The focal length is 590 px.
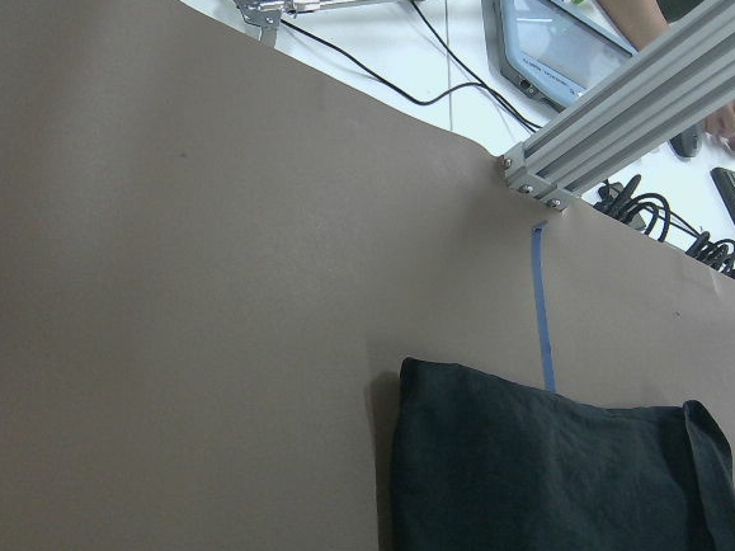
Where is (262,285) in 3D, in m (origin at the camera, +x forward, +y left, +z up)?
(0.326, 0.058, -0.005)

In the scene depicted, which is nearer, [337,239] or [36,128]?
[36,128]

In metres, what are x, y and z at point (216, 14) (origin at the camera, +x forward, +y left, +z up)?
(0.539, 0.139, 0.240)

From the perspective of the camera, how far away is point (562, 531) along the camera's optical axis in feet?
1.208

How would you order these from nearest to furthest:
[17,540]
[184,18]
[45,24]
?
1. [17,540]
2. [45,24]
3. [184,18]

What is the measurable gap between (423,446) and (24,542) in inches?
7.70

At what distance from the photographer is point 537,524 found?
0.358 m

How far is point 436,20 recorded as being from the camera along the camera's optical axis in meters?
0.742

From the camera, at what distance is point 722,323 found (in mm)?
596

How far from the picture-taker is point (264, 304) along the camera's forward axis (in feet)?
1.055

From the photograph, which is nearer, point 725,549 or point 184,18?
point 184,18

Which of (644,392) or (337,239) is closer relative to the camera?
(337,239)

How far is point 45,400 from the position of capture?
24.6cm

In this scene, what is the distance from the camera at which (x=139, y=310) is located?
283 millimetres

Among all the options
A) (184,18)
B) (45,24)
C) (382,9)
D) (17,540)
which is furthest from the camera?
(382,9)

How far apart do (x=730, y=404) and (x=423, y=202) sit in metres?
0.357

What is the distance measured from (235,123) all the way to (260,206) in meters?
0.058

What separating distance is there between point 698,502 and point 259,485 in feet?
1.137

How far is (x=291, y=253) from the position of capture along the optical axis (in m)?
0.345

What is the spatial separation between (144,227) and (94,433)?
0.105 meters

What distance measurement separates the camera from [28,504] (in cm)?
22.8

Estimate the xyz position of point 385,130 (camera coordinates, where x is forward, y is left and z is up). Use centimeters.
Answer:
(43.5, -1.3, 10.7)

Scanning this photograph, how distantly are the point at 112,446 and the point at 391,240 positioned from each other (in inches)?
8.34
